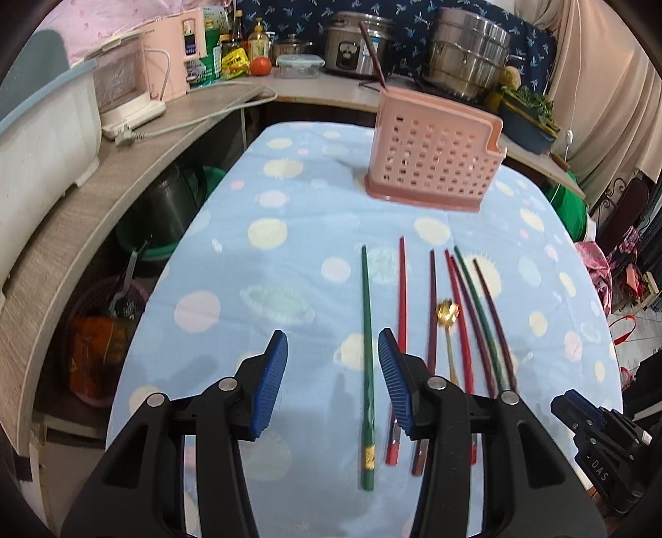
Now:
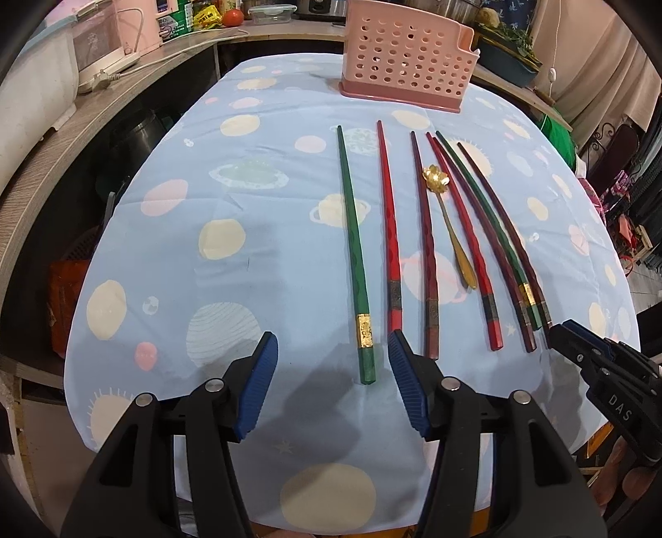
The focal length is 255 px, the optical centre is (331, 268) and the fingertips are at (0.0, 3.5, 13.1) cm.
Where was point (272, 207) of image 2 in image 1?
[299, 346]
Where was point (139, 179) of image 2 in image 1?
[169, 279]
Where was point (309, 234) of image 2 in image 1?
[331, 376]
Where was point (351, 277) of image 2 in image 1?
[363, 416]
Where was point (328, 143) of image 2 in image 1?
[352, 269]
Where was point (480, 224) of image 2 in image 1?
[480, 356]
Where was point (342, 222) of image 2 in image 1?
[360, 365]
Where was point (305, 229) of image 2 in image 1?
[328, 370]
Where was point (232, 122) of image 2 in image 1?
[259, 228]
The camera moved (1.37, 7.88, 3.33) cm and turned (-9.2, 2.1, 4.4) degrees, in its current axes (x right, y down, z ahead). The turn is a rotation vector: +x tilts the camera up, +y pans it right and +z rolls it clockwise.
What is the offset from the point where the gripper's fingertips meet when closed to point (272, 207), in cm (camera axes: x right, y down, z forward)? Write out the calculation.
In image 1: (299, 346)
Lens distortion: small
Corrected for the turn = (299, 346) rotated by (9.2, -2.1, -4.4) degrees = (295, 306)
Shift in y = 306 - 207 = 99 px
Pixels from centre = 306 - 268 = 38 px
Depth = (focal length * move down - pixels from centre * move ahead) / shift = (255 * 7.88 - 38 * 3.33) / 99 = (2009.4 - 126.54) / 99 = 1882.86 / 99 = 19.0 cm
Right of the camera ~ -4.6 cm
Down from the camera ~ -4.7 cm
Offset = (right, down, depth) - fingertips = (-4.6, -4.7, 19.0) - (0.0, 3.5, 13.1) = (-4.6, -8.2, 5.9) cm
Is that point where the fingertips would close? no
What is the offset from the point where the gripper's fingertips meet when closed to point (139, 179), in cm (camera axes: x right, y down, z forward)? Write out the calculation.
In image 1: (169, 279)
Lens distortion: too large to triangulate
Depth by eye ~ 19.3 cm
Right of the camera ~ -19.7 cm
Down from the camera ~ -9.1 cm
Offset = (right, down, depth) - fingertips = (-19.7, -9.1, 19.3) - (0.0, 3.5, 13.1) = (-19.7, -12.6, 6.2) cm
Is that point where the fingertips would close? no
